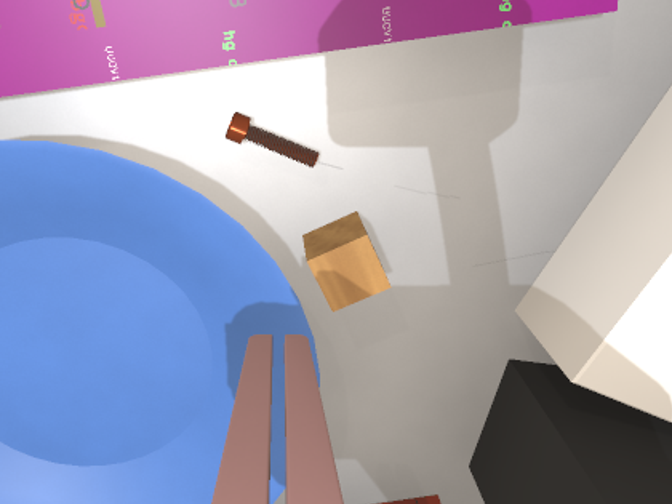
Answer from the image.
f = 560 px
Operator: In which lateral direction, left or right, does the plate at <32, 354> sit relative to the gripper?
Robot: left
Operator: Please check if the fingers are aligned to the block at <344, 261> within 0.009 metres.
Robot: no
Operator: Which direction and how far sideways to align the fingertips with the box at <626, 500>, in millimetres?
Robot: right: 100 millimetres
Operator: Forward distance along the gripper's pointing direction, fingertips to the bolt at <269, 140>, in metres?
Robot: 0.071 metres
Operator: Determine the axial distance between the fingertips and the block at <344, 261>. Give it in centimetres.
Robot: 5.7 centimetres
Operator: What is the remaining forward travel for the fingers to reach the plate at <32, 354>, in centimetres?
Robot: 7.2 centimetres
